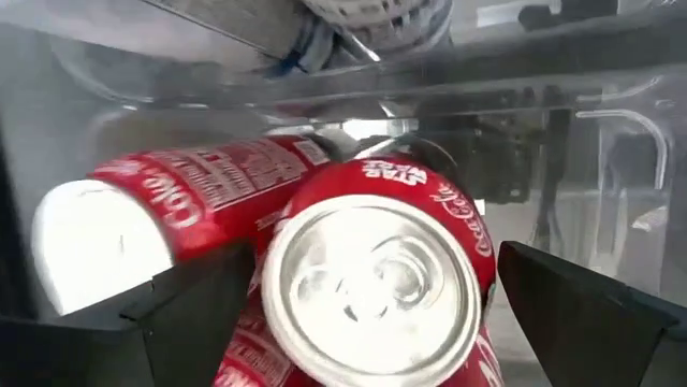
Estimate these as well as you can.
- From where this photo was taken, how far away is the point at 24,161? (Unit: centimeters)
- The camera is 27.3 cm from the point at 24,161.
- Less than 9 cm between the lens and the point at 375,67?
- No
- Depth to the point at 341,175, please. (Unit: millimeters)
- I'd estimate 96 mm.
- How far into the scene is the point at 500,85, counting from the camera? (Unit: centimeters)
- Roughly 18.0 cm from the viewpoint.
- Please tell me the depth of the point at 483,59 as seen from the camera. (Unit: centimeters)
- The point at 483,59 sits about 17.8 cm away.
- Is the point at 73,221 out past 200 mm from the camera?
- No
